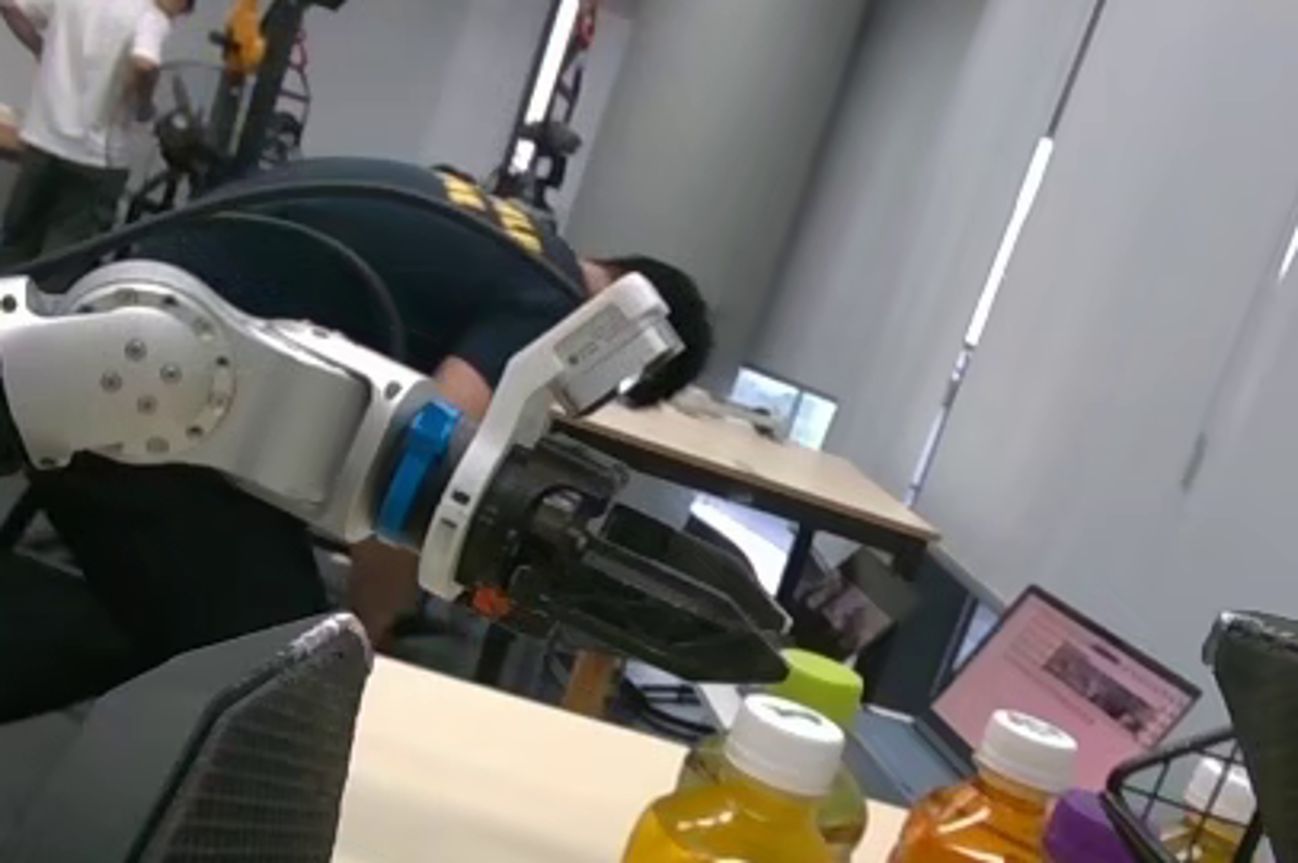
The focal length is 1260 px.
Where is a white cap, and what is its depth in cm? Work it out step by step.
Pixel: (784, 746)
Opposite edges: (734, 719), (837, 770)
Apparent size = √((837 - 734)² + (770 - 719)²) = 115 px
Real size ≈ 3.0 cm
Distance from the camera = focal length · real size / apparent size = 1260 · 3.0 / 115 = 32.9 cm
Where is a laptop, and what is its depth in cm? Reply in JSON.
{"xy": [1040, 660], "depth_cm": 132.2}
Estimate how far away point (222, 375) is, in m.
0.366
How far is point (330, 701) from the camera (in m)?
0.093
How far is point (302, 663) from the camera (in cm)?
8.7
